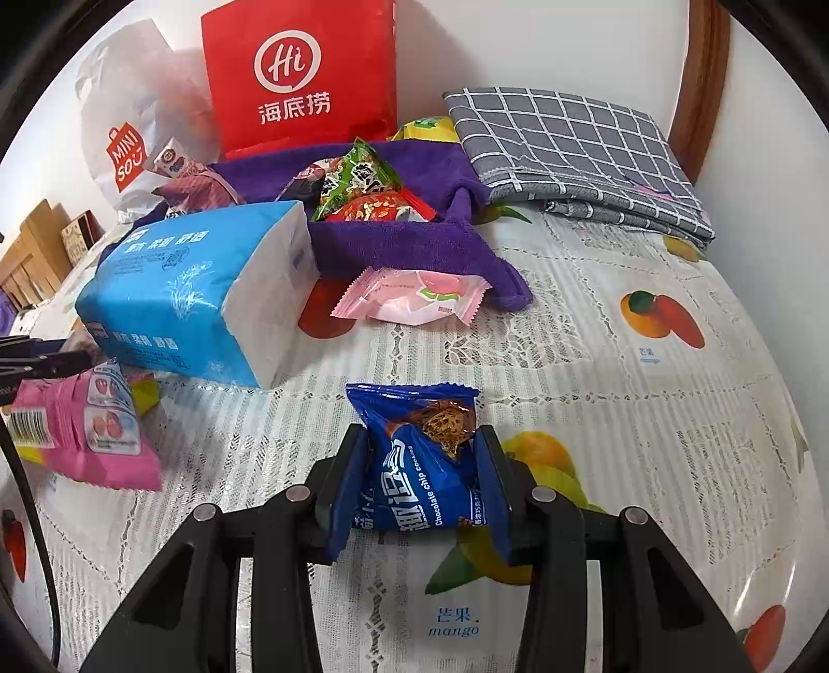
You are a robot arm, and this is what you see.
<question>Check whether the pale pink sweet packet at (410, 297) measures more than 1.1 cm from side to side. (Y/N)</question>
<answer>Y</answer>
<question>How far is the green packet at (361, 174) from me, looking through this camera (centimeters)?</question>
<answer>It's 21.9 cm away.</answer>
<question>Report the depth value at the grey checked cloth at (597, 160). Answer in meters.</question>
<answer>It's roughly 0.289 m from the lens.</answer>
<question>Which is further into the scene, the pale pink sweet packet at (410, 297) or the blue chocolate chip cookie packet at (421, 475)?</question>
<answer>The pale pink sweet packet is farther.</answer>
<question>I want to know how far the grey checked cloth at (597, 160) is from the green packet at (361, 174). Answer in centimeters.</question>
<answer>About 28.2 cm, straight-line.</answer>
